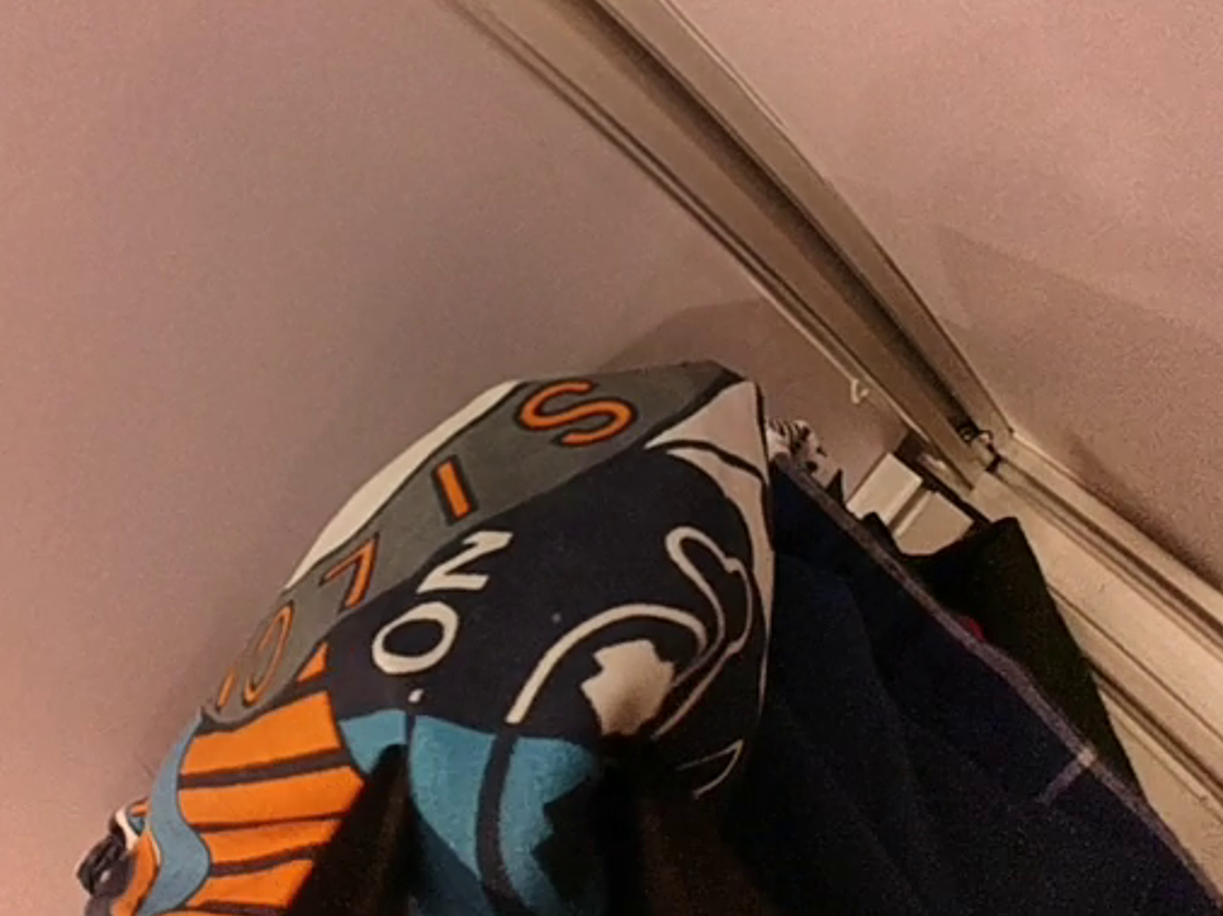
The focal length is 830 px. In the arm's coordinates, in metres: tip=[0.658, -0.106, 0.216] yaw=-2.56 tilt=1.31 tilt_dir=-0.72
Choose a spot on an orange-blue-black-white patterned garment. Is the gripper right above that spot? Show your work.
Orange-blue-black-white patterned garment: at (460, 624)
Spot straight below the gripper: (518, 779)
Gap right in the image ≈ 0.012 m, ignoring height (the point only appears left of the landing spot because of the viewpoint)
Gap up in the image ≈ 0.011 m
Image right, in the arm's axes = (cos(yaw), sin(yaw)) = (cos(-2.56), sin(-2.56)) = (-0.836, -0.549)
Image up, in the arm's axes = (-sin(yaw), cos(yaw)) = (0.549, -0.836)
Move = gap right × image right + gap up × image up = 0.012 × (-0.836, -0.549) + 0.011 × (0.549, -0.836) = (-0.004, -0.016) m
Target = tip + move = (0.658, -0.106) + (-0.004, -0.016) = (0.654, -0.122) m
Distance to move = √((-0.004)² + (-0.016)²) = 0.016 m
Lined up (within 0.02 m)? 0.016 < 0.02, so yes
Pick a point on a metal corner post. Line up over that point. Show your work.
Metal corner post: at (748, 240)
Spot straight below the gripper: (518, 779)
Gap right in the image ≈ 0.021 m
Gap up in the image ≈ 0.149 m
Image right, in the arm's axes = (cos(yaw), sin(yaw)) = (cos(-2.56), sin(-2.56)) = (-0.836, -0.549)
Image up, in the arm's axes = (-sin(yaw), cos(yaw)) = (0.549, -0.836)
Move = gap right × image right + gap up × image up = 0.021 × (-0.836, -0.549) + 0.149 × (0.549, -0.836) = (0.064, -0.136) m
Target = tip + move = (0.658, -0.106) + (0.064, -0.136) = (0.722, -0.242) m
Distance to move = √(0.064² + (-0.136)²) = 0.150 m
Lined up already (within 0.02 m)? 0.150 ≥ 0.02, so no
